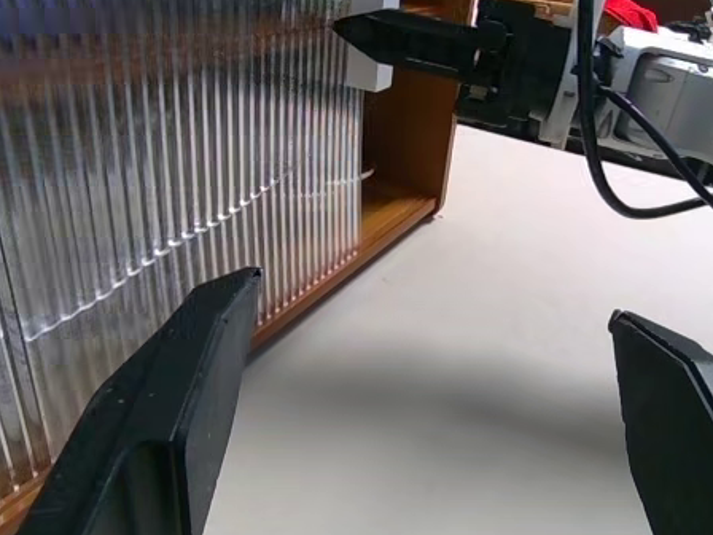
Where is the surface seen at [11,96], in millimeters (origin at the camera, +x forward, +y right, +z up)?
(180, -95, 48)

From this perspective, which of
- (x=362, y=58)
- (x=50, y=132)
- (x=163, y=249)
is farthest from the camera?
(x=362, y=58)

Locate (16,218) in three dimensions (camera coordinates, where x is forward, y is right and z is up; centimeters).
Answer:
(19.3, -10.1, 1.4)

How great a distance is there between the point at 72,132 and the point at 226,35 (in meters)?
0.07

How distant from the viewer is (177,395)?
0.240 ft

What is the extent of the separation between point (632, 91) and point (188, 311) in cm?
27.7

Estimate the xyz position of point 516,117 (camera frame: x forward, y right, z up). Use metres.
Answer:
(0.304, 0.079, 0.074)

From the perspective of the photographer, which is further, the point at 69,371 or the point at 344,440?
the point at 344,440

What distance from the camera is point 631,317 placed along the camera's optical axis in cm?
10.2

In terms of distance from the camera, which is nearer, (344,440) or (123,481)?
(123,481)

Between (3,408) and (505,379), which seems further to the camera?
(505,379)

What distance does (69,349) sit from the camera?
0.23 meters

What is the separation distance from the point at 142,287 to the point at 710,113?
0.866 ft

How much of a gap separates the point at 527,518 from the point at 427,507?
0.04m

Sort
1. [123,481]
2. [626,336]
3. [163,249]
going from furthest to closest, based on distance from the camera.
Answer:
[163,249] > [626,336] > [123,481]

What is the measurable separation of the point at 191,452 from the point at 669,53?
0.30 meters

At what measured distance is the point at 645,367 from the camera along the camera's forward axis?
9.5 cm

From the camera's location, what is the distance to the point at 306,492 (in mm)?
270

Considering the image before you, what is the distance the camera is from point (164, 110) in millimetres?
228

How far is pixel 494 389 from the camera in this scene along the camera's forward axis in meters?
0.33

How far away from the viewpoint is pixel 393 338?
1.201ft

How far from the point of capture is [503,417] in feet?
1.03

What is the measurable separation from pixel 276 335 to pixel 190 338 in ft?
0.92
